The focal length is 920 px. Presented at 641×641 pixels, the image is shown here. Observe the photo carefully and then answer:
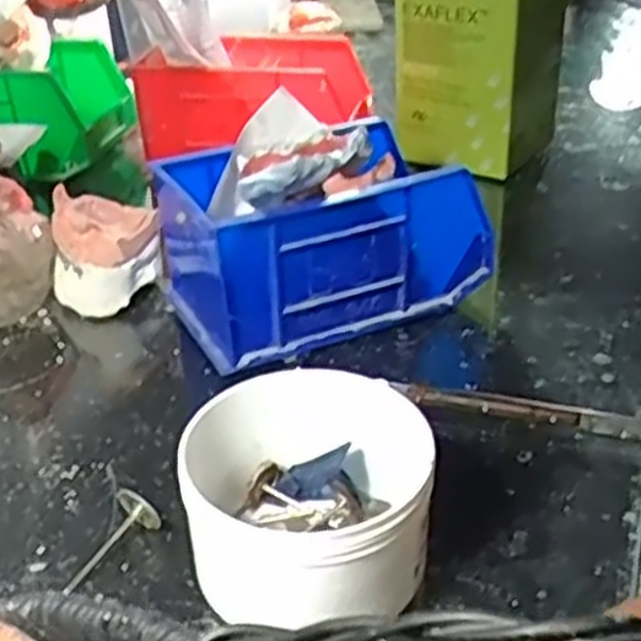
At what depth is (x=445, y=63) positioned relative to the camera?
27.37 inches

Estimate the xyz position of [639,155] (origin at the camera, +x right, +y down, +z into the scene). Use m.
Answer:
(0.260, -0.135, 0.748)

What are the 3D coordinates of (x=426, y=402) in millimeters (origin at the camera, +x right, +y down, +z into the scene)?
(53, 41, 456)

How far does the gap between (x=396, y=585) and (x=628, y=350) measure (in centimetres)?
23.1

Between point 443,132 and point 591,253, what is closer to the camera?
point 591,253

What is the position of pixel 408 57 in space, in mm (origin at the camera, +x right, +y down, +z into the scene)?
(68, -203, 715)

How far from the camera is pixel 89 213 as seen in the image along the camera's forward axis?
1.848 ft

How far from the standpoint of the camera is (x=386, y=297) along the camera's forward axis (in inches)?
20.53

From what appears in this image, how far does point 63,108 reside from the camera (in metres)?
0.70

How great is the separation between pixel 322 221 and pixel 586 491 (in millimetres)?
188

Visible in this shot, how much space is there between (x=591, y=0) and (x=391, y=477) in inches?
45.80

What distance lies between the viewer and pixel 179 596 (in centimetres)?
36.1

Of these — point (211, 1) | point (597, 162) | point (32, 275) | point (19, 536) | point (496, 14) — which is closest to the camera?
point (19, 536)

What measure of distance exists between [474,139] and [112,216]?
0.30 meters

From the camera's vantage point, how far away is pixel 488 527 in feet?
1.25

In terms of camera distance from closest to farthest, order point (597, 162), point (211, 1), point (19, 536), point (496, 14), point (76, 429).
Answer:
point (19, 536), point (76, 429), point (496, 14), point (597, 162), point (211, 1)

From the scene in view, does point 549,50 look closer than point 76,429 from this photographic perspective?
No

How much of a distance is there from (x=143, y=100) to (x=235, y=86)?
7.6cm

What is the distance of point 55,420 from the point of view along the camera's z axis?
0.47 m

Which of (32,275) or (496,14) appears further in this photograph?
(496,14)

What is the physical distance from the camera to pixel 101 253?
53.3 cm

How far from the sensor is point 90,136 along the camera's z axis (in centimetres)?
73.0

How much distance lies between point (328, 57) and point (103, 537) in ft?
1.61
